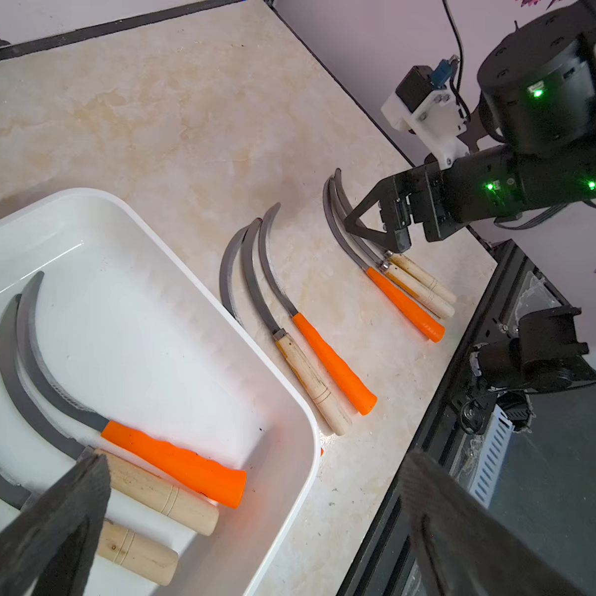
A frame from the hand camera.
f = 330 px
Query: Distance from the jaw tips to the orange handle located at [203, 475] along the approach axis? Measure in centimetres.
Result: ~15 cm.
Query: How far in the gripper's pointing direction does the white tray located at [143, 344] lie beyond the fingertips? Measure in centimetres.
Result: ~23 cm.
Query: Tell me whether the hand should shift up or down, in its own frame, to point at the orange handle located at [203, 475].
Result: Down.
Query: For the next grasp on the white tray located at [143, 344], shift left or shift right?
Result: Left.
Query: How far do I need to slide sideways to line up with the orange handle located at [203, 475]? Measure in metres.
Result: Left 0.05 m.
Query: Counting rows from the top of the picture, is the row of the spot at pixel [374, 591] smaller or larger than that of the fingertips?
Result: Larger.
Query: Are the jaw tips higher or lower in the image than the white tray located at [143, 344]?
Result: Lower.
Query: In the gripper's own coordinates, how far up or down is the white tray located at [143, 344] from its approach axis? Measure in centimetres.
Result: Down 13 cm.
